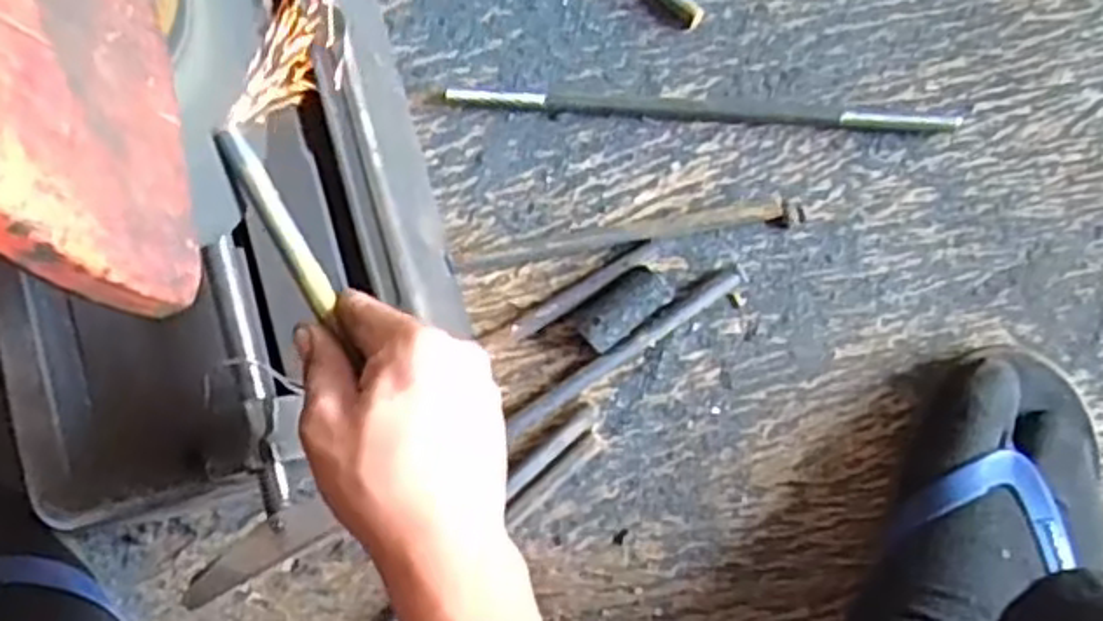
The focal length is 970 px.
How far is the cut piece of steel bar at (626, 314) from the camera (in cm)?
57.0
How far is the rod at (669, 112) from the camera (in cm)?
58.3
